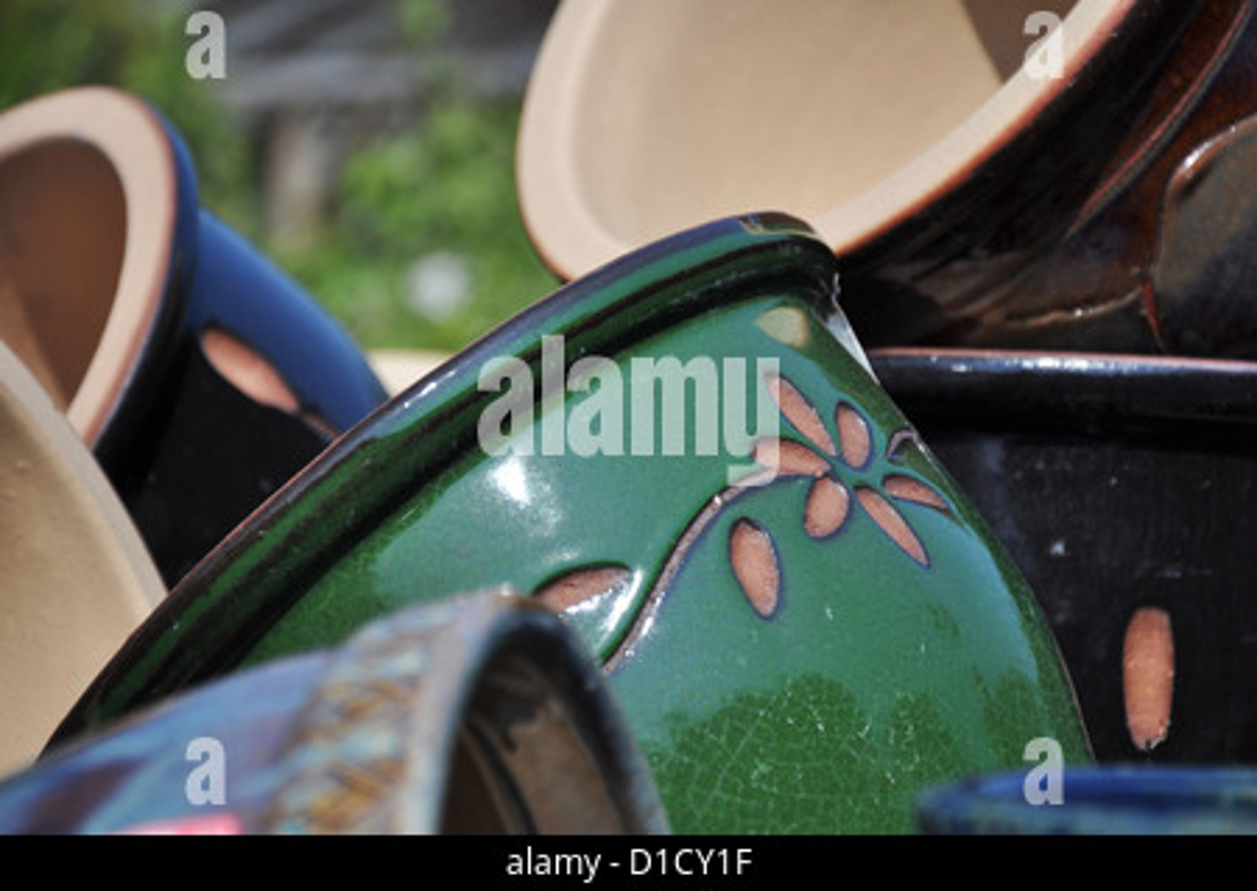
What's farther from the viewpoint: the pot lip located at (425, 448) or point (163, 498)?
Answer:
Point (163, 498).
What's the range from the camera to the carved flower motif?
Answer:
1060 mm.
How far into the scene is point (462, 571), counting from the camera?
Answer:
1020 mm.
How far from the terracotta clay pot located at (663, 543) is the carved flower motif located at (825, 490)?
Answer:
63 mm.
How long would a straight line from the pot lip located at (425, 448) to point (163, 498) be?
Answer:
415 mm.
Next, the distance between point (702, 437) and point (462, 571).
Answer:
92 mm.
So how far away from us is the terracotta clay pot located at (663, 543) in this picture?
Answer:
1029 mm.
